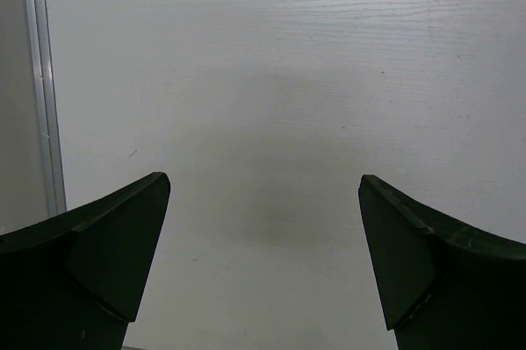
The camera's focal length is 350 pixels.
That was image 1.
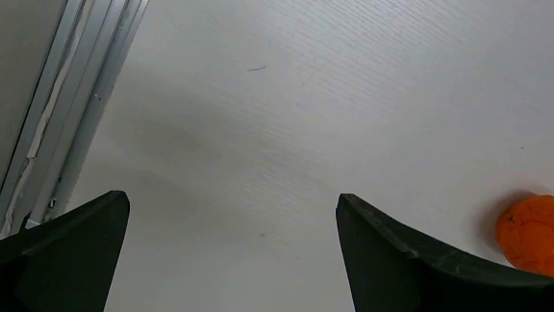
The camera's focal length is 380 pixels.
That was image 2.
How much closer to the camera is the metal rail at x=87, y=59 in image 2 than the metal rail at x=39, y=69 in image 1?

8.8 cm

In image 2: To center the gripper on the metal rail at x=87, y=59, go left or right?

left

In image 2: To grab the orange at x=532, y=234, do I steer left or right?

right

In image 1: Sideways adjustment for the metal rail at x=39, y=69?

24.8 cm left

